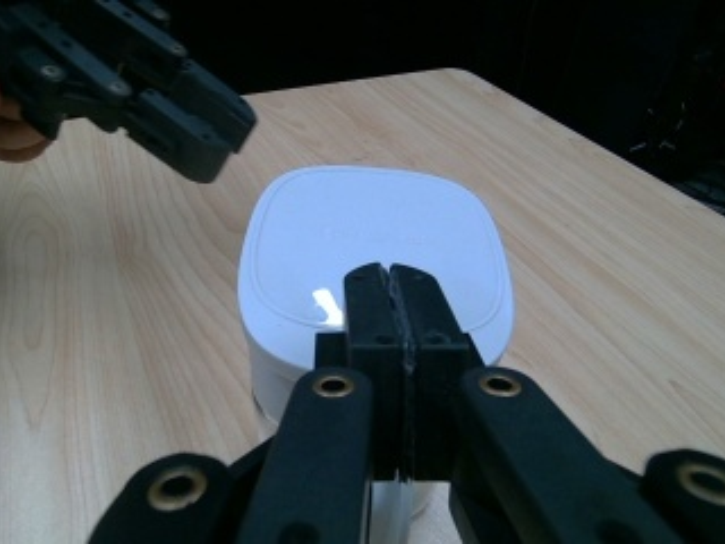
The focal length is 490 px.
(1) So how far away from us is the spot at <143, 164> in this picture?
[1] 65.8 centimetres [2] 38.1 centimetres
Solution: [2] 38.1 centimetres
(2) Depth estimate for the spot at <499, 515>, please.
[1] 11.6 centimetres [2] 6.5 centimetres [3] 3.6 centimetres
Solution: [2] 6.5 centimetres
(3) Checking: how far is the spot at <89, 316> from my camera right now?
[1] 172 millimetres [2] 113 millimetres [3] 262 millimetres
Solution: [3] 262 millimetres
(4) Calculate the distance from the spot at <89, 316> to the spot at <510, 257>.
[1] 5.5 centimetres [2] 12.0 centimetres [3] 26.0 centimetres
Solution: [3] 26.0 centimetres
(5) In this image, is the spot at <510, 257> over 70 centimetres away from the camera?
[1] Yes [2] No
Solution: [2] No
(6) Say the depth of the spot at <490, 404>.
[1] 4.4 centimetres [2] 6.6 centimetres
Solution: [2] 6.6 centimetres
